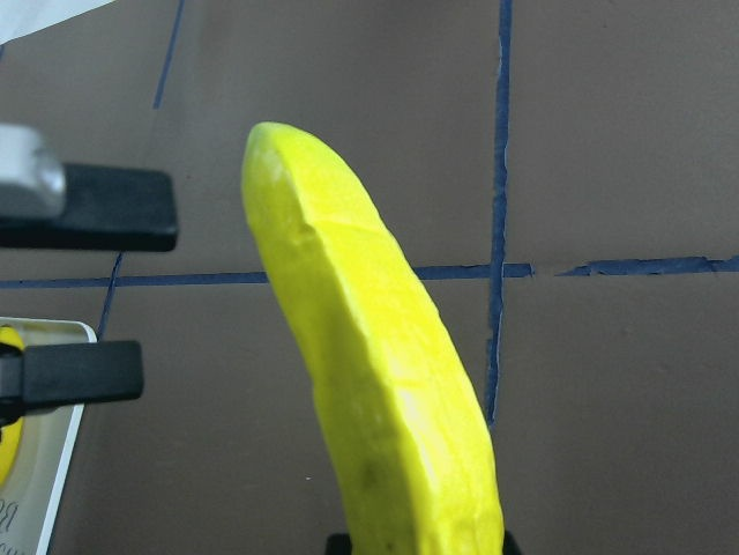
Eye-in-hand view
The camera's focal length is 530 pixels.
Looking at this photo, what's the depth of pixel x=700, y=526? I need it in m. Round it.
0.28 metres

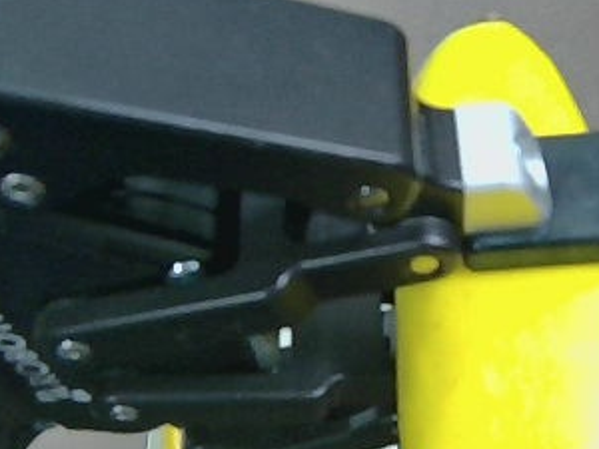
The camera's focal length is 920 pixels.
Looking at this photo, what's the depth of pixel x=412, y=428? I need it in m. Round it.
0.15 metres

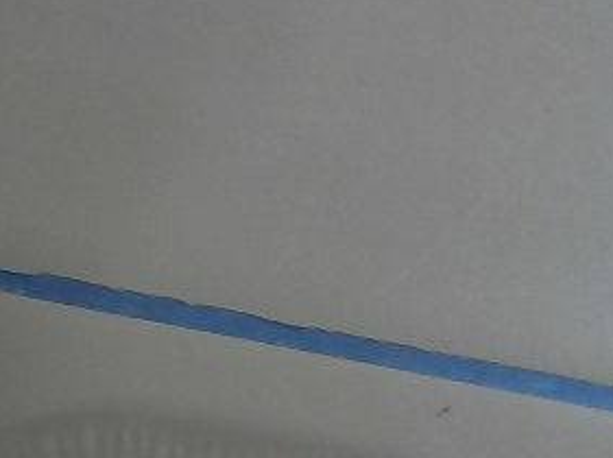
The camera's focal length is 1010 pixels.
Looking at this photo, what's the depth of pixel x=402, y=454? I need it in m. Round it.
0.40 metres

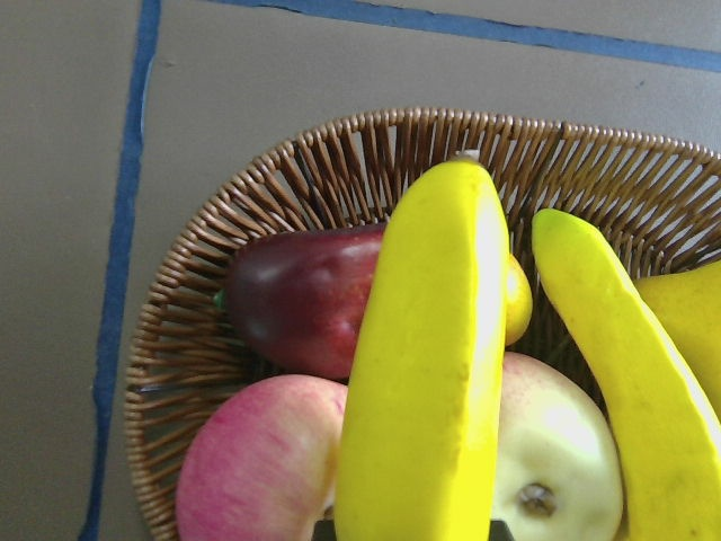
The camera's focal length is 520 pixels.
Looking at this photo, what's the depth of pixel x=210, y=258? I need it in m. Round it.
0.21 metres

